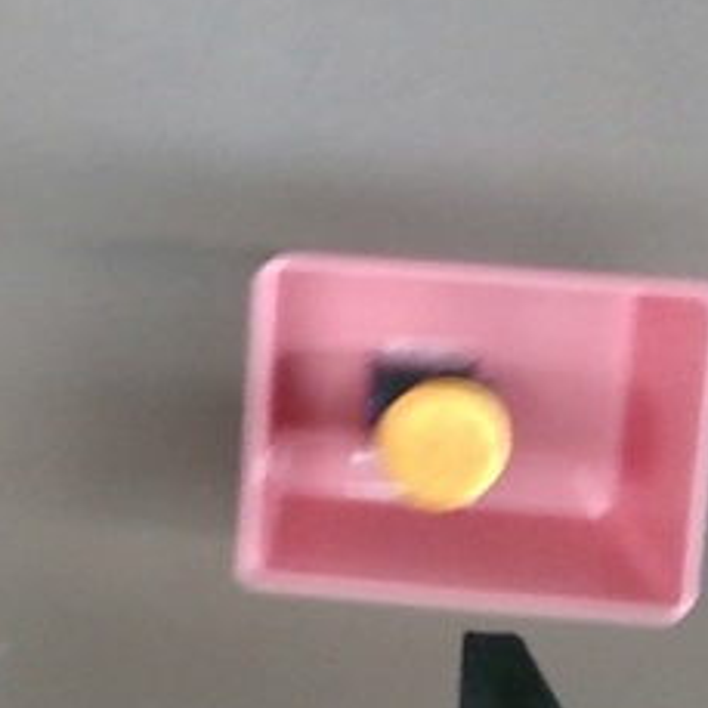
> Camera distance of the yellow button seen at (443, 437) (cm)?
36.4 centimetres
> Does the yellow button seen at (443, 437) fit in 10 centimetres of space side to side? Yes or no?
yes
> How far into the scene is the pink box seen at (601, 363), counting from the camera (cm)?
44.1 centimetres
